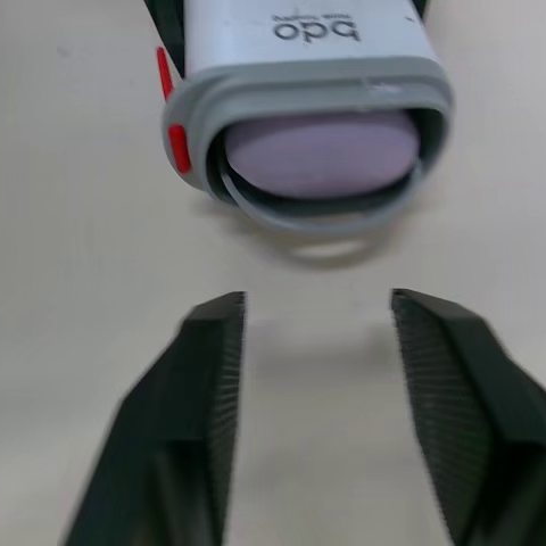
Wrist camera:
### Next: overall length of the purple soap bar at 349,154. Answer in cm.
5.1 centimetres

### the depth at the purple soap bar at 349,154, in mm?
116 millimetres

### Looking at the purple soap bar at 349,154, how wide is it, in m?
0.022 metres

